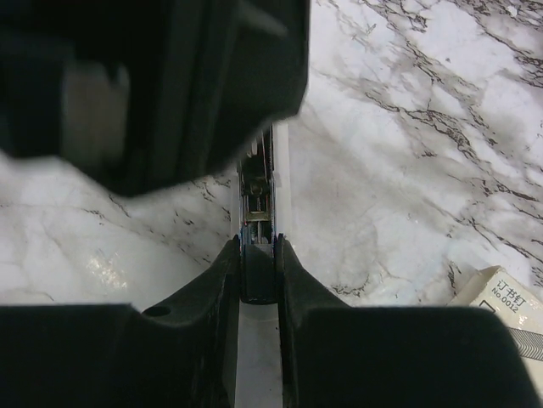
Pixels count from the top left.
If I'm looking through this camera, how far away is the spot at pixel (36, 261)? A rough figure will do. Say it as you would aloud. -> Seventeen centimetres.
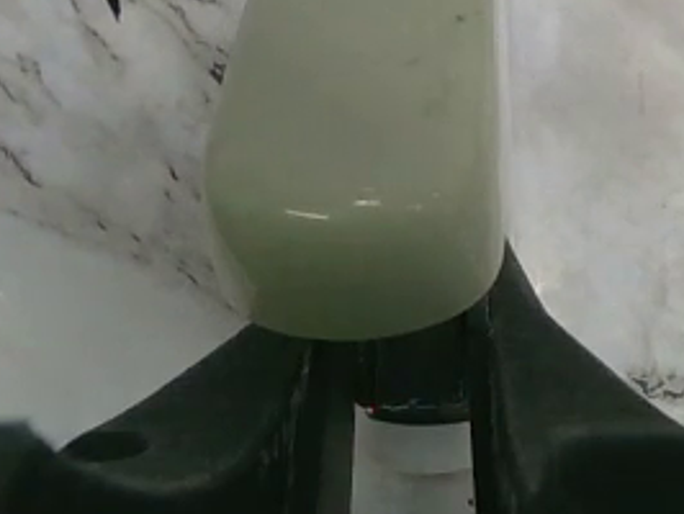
If I'm looking through this camera, how far away is the spot at pixel (448, 361)? A rough figure will do. Say it as you would aloud. -> Twelve centimetres.
